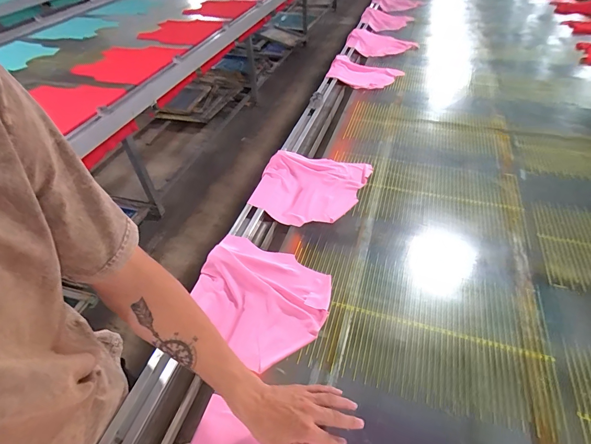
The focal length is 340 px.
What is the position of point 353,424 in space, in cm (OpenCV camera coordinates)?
(8.8, 30.7, 52.3)

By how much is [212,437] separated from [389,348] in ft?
1.10

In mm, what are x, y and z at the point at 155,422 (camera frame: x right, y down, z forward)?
(-227, 325, 559)

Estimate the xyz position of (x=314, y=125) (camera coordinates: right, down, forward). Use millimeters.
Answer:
(70, -359, 1288)

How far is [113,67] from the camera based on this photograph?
77.60 inches

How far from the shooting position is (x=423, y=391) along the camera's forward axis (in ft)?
1.89

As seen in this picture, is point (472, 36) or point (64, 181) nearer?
point (64, 181)

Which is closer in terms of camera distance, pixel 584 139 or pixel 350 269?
pixel 350 269

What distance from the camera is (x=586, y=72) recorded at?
5.281 feet

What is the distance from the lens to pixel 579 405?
0.56m

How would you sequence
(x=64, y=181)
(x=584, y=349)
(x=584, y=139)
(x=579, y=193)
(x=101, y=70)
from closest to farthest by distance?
(x=64, y=181)
(x=584, y=349)
(x=579, y=193)
(x=584, y=139)
(x=101, y=70)

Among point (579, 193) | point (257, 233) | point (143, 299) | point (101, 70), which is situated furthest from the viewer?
point (101, 70)

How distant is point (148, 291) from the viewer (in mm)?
430

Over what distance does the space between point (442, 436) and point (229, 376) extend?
1.118ft

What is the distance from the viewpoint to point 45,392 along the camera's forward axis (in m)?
0.29

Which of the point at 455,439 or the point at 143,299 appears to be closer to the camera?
the point at 143,299

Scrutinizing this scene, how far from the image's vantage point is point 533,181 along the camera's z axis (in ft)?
3.24

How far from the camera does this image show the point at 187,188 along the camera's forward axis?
2.24 meters

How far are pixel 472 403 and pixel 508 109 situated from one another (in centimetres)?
120.1

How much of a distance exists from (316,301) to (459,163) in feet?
2.26

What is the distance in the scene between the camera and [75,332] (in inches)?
18.17

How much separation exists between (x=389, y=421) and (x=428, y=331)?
184mm

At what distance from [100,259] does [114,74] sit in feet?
6.70
